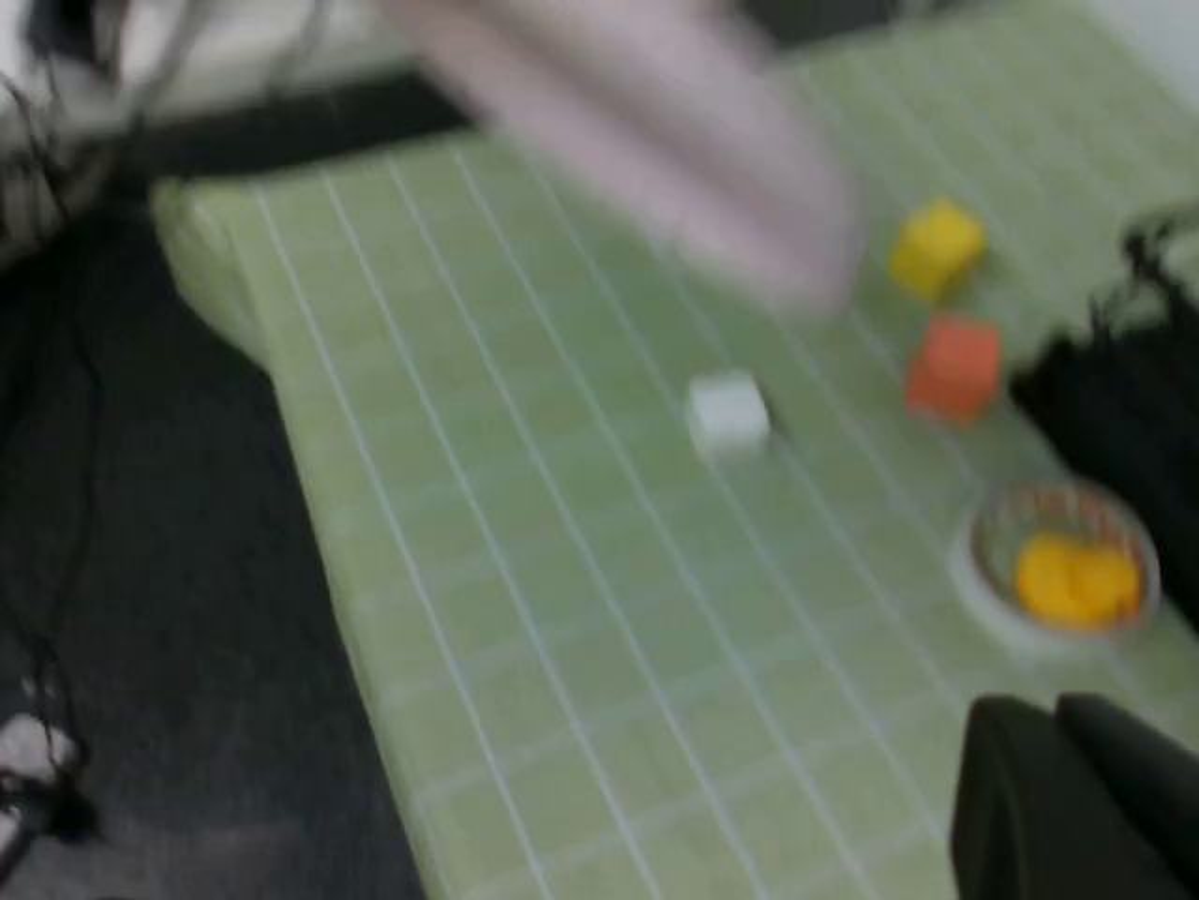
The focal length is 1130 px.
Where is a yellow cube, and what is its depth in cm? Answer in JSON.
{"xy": [943, 239], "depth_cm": 61.5}
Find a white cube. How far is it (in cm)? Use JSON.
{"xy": [725, 404], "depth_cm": 54.9}
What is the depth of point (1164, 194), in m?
0.680
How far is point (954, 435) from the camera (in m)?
0.577
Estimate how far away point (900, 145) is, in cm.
69.8
